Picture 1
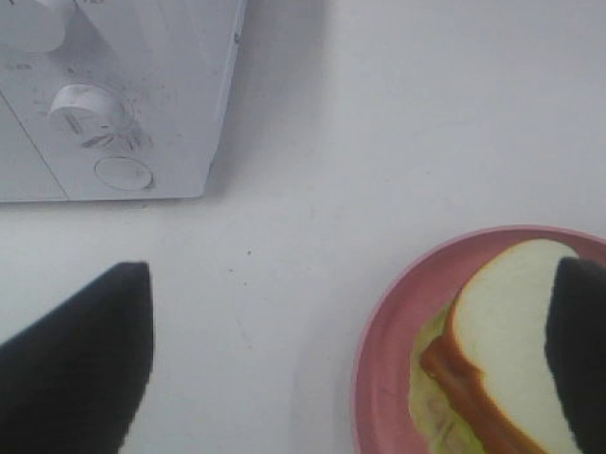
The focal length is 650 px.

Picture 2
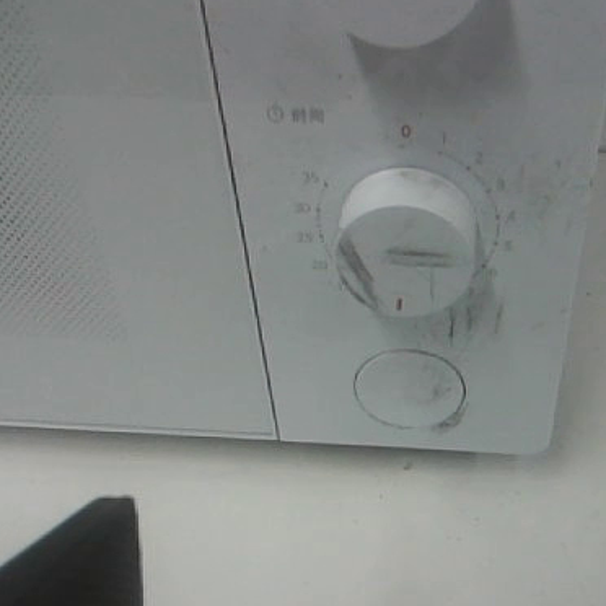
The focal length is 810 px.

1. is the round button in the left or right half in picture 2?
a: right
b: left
a
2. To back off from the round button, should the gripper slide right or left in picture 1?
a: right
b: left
a
